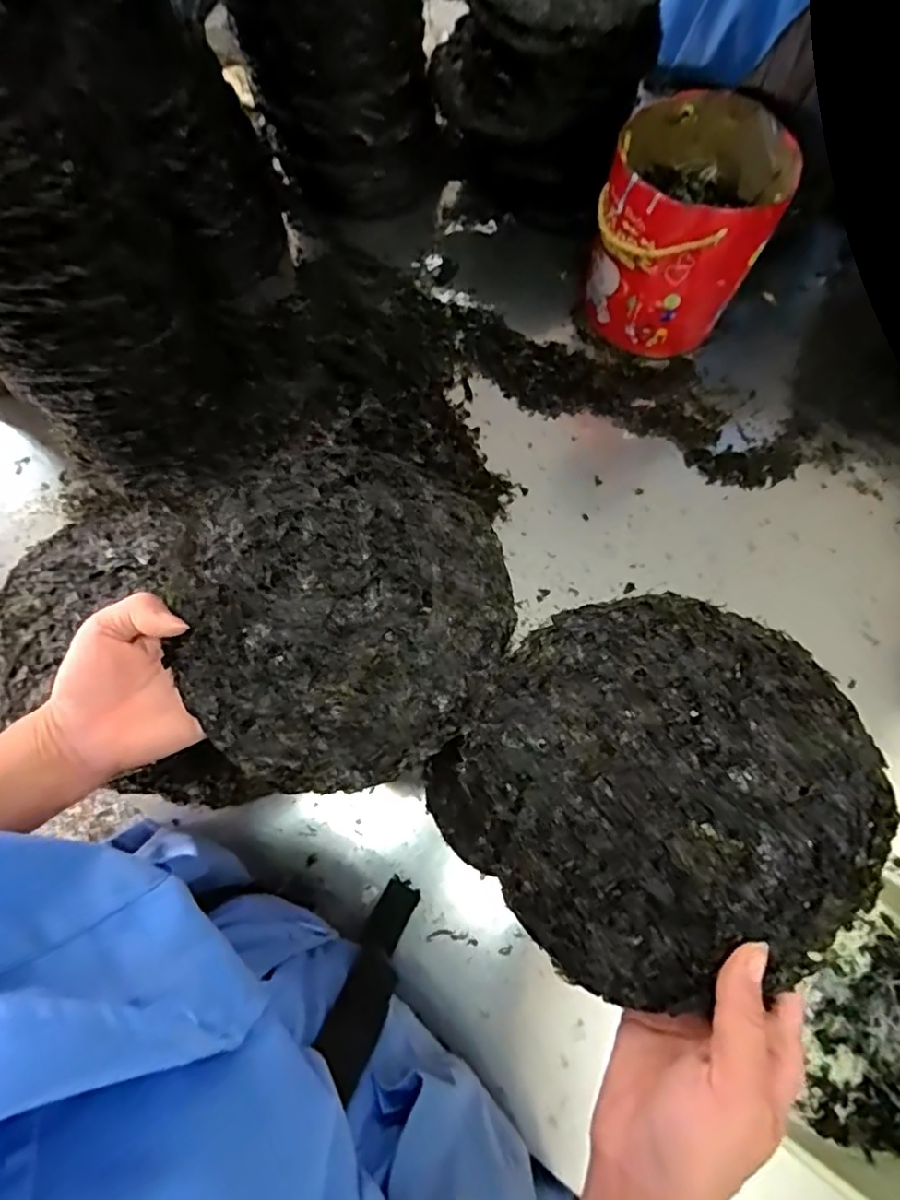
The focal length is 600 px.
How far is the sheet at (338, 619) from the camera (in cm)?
34.4
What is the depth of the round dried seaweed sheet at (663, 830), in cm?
30.1
